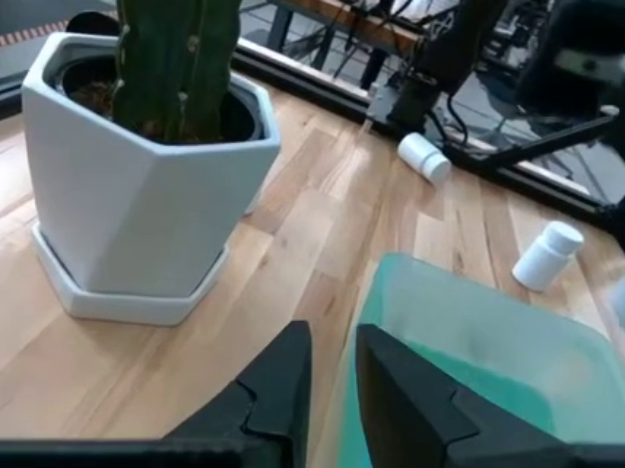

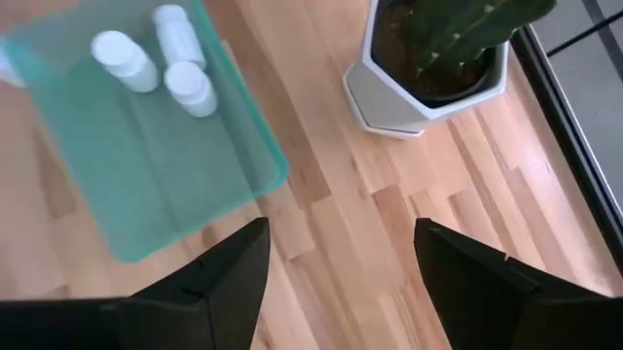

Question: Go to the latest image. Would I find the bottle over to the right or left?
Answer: left

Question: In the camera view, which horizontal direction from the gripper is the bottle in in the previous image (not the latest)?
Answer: right

